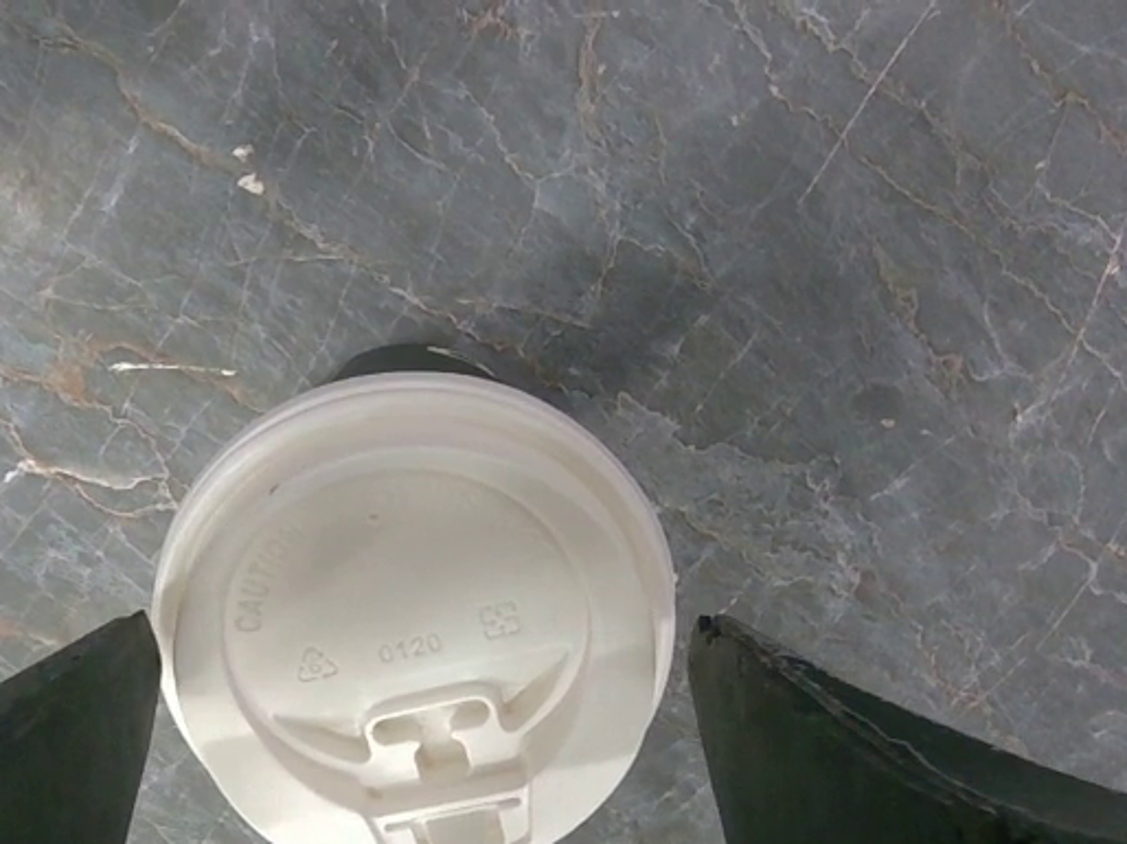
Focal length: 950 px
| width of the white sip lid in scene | 8.7 centimetres |
